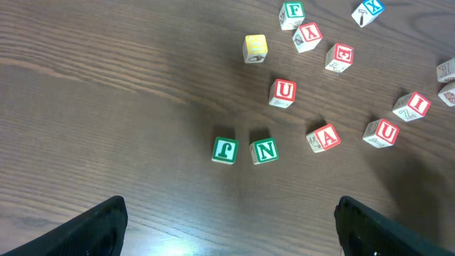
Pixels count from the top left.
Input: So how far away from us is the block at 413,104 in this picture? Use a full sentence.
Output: Seen from the camera, the block at 413,104 lies at a depth of 0.344 metres.
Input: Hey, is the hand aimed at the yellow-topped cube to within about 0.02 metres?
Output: No
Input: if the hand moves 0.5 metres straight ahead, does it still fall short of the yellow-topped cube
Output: No
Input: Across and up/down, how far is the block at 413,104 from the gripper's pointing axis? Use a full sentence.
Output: The in-plane displacement from the gripper axis to the block at 413,104 amounts to 0.278 metres to the right and 0.046 metres down.
